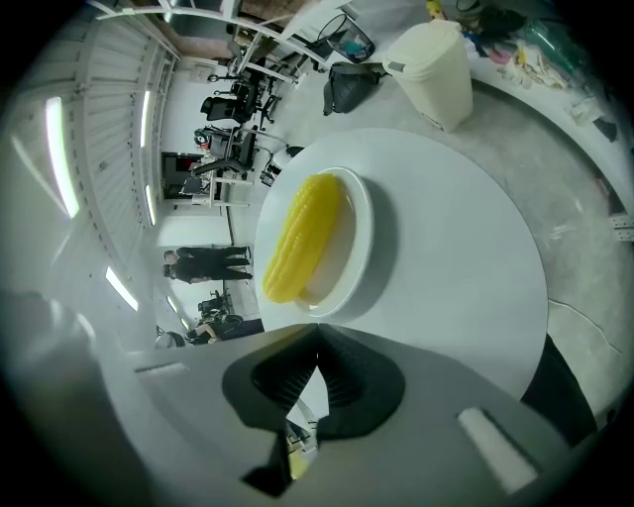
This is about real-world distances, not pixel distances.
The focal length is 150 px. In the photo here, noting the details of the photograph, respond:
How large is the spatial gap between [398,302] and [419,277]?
0.03 meters

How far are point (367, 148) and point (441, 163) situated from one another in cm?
6.4

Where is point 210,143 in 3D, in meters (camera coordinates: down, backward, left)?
(-1.844, -1.852, 1.845)

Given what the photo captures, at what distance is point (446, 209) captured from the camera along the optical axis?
0.07 metres

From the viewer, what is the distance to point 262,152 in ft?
6.67

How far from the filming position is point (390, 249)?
109mm

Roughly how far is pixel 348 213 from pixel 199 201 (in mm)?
3006

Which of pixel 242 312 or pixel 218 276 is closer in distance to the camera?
pixel 218 276

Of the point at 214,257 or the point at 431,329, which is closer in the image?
the point at 431,329

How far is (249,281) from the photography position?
9.634 ft

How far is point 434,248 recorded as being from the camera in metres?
0.08

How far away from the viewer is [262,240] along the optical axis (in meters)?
0.32

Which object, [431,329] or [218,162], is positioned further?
[218,162]

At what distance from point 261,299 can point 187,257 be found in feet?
8.04

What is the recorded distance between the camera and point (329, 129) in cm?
95.3

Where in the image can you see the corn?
(303, 238)

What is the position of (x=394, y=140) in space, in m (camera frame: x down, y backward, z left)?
(-0.087, -0.093, -0.058)

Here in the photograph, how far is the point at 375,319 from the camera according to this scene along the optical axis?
0.12 meters
